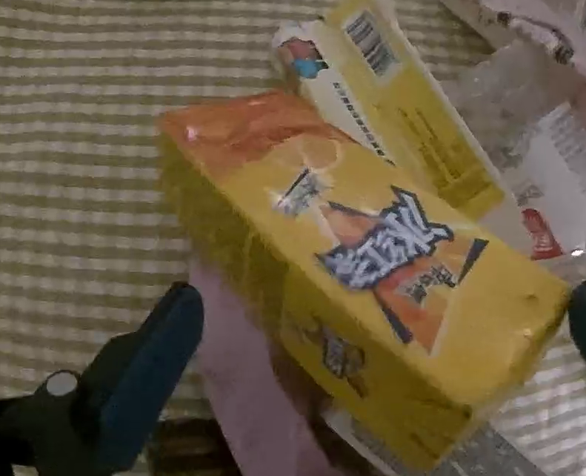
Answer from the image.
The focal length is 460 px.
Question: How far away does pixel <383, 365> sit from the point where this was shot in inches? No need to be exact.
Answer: 4 inches

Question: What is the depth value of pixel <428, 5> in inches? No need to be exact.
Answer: 9 inches

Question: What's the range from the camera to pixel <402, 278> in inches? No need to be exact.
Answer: 4 inches

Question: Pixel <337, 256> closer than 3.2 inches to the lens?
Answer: no

